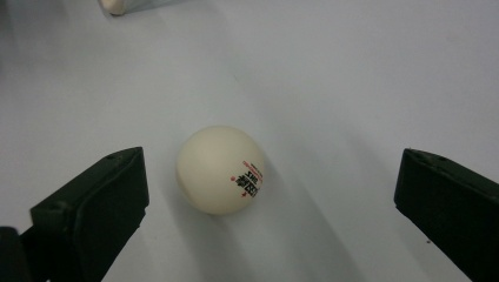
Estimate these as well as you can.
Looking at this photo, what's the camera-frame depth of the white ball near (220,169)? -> Estimated at 99 millimeters.
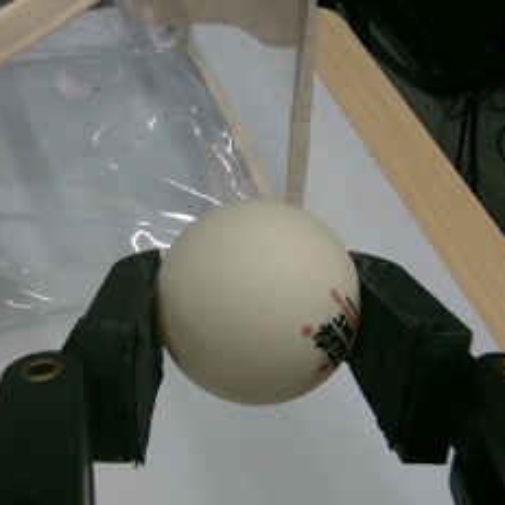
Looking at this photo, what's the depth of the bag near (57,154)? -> Estimated at 326 millimeters.
